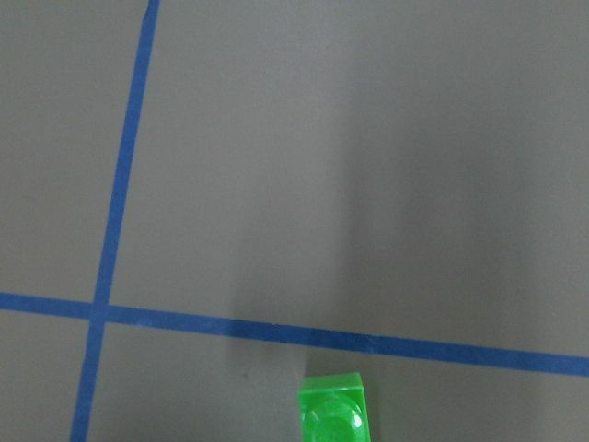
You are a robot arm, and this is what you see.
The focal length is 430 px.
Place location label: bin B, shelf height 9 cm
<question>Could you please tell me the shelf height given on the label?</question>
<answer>9 cm</answer>
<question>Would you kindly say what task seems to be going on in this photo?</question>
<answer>The camera may be moving in to pick something up from the surface, but no grasp is visible yet, so the task isn't certain.</answer>
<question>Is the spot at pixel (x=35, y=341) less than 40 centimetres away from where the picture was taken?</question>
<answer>yes</answer>
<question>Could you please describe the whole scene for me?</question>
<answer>A bright green, block-like object sits near the bottom edge of a plain grey surface, partly cut off by the frame. Two blue lines cross on the surface towards the lower left, and a soft shadow falls across the right side.</answer>
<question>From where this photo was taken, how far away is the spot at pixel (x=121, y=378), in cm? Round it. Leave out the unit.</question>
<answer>25</answer>
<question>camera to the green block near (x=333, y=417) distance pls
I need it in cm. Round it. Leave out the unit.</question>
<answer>18</answer>
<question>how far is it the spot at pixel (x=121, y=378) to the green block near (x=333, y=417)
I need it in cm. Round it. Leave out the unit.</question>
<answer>13</answer>
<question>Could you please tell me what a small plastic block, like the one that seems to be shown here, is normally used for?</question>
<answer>Building or stacking, usually in play.</answer>
